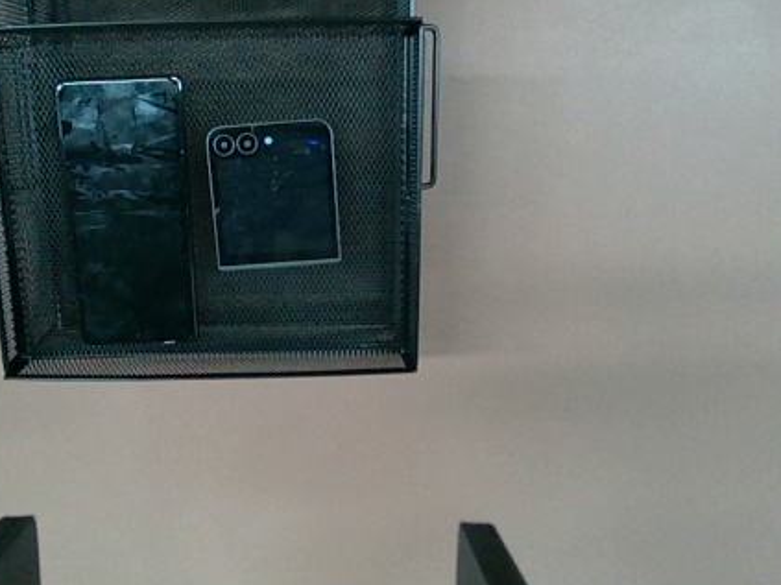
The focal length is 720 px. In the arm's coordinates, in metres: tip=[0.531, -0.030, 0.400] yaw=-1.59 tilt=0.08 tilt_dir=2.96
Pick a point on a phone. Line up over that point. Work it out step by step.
Phone: at (119, 124)
Spot straight below the gripper: (289, 253)
Offset right in the image ~ -0.092 m
Offset up in the image ~ 0.098 m
Image right, in the arm's axes = (cos(yaw), sin(yaw)) = (cos(-1.59), sin(-1.59)) = (-0.019, -1.000)
Image up, in the arm's axes = (-sin(yaw), cos(yaw)) = (1.000, -0.019)
Move = offset right * image right + offset up * image up = -0.092 * (-0.019, -1.000) + 0.098 * (1.000, -0.019) = (0.100, 0.090) m
New position = tip + move = (0.531, -0.030) + (0.100, 0.090) = (0.631, 0.060) m
Length of the move = sqrt(0.100**2 + 0.090**2) = 0.135 m
Lined up before moving (within 0.02 m)? 0.135 >= 0.02, so no
